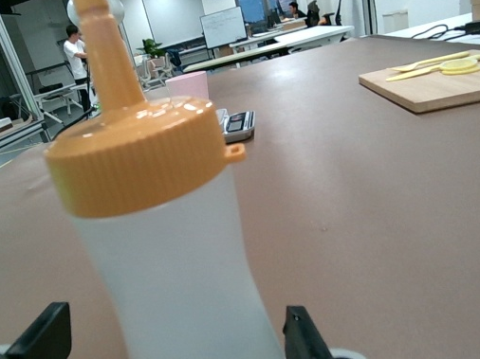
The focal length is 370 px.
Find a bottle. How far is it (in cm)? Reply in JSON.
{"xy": [142, 176], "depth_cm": 8.9}
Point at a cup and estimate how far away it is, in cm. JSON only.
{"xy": [191, 84], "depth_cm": 64.3}
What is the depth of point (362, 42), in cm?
155.0
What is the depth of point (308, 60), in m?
1.429
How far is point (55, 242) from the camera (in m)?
0.435
